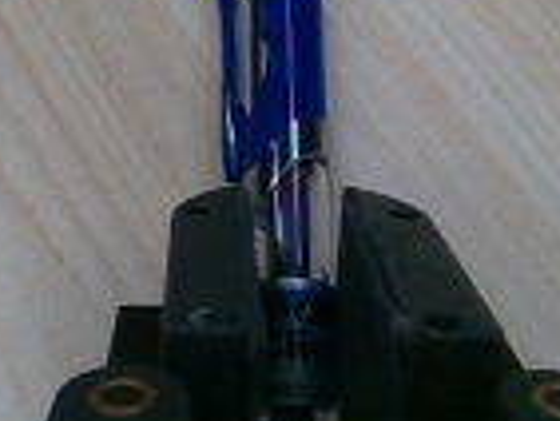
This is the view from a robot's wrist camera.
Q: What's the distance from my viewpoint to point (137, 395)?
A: ~69mm
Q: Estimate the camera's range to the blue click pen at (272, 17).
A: ~99mm
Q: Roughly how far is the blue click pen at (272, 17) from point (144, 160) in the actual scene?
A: ~33mm
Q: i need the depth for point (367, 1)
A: ~136mm
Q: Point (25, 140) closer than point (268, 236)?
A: no
